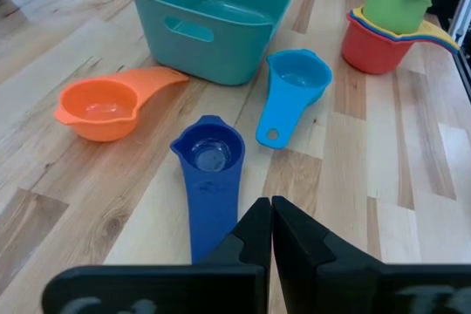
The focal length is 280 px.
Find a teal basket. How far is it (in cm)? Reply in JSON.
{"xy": [209, 35], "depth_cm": 26.4}
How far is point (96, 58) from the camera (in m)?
0.307
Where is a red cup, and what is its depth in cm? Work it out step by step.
Location: (374, 53)
Edges: (345, 38), (399, 61)
Span in pixels = √((399 - 345)² + (61 - 38)²) = 59 px
Physical span ≈ 7.5 cm
Depth = focal length × physical span / span in pixels = 280 × 7.5 / 59 = 35.6 cm
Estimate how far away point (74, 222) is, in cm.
19.6
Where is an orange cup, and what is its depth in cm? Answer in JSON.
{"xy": [103, 100], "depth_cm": 24.8}
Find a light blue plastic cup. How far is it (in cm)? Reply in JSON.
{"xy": [300, 75], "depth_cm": 32.1}
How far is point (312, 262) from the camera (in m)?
0.061
